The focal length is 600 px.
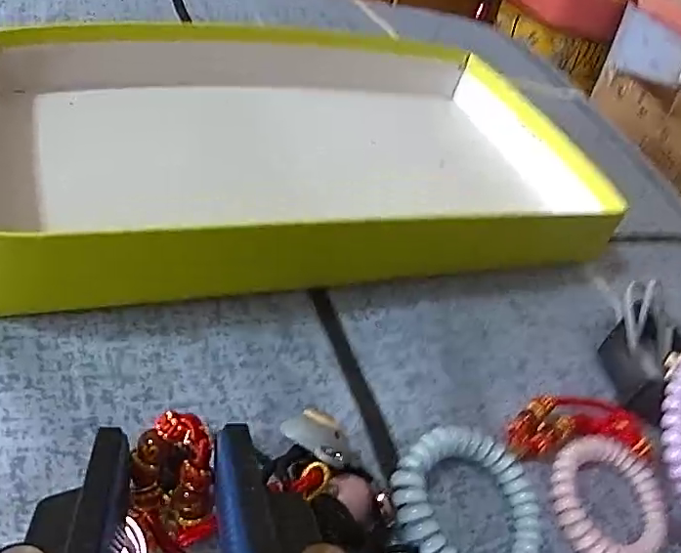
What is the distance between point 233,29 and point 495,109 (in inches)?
6.34

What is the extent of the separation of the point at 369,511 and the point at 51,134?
0.644 ft

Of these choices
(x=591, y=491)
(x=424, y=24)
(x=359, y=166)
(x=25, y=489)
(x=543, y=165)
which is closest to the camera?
(x=25, y=489)

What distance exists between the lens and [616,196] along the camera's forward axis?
27.7 centimetres

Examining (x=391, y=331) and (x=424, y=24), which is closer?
(x=391, y=331)

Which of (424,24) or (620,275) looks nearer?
(620,275)

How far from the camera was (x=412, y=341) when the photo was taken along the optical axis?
209 millimetres

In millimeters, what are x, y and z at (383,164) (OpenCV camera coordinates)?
(22, -53, 285)

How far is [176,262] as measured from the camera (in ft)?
0.561

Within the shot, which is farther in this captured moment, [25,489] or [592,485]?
[592,485]

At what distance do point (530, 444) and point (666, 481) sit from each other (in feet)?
0.254

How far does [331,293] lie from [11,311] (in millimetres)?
108

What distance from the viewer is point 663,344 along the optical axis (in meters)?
0.251

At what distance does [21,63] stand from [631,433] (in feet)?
0.993

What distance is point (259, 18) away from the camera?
1.234 ft

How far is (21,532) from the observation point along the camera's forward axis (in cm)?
12.2

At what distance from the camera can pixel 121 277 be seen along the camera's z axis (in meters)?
0.166

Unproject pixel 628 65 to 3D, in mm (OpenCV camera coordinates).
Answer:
(569, -382, 997)

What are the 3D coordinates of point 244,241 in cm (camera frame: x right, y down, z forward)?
(-2.8, -1.0, 17.5)

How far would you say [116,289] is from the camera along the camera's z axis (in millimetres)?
169

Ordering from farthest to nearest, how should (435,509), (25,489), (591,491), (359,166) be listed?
1. (359,166)
2. (591,491)
3. (435,509)
4. (25,489)

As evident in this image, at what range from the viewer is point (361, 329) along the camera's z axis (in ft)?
0.674

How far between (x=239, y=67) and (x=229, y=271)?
15.4cm
